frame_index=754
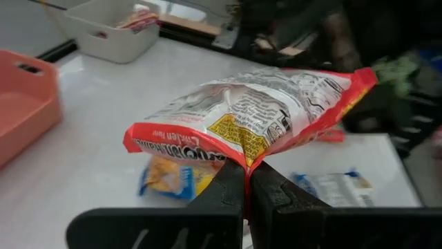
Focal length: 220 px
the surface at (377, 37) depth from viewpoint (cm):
17.5
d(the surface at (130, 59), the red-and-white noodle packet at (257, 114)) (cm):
47.4
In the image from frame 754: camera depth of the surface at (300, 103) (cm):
10.6
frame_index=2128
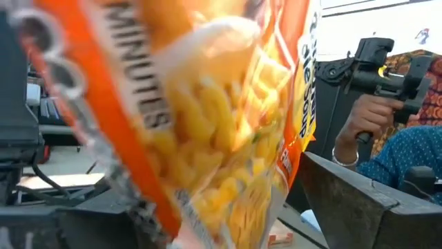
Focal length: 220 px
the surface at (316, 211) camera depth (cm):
9.2
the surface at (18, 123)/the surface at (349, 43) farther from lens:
surface at (349, 43)
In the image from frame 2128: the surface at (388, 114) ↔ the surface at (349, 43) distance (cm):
206.9
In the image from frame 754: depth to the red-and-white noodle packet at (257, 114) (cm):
10.3
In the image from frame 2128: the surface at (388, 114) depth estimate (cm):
45.7
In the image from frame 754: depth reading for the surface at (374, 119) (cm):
19.4
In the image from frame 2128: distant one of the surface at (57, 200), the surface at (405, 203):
surface at (57, 200)
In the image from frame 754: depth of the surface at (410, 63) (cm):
44.2
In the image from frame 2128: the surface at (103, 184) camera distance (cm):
43.6
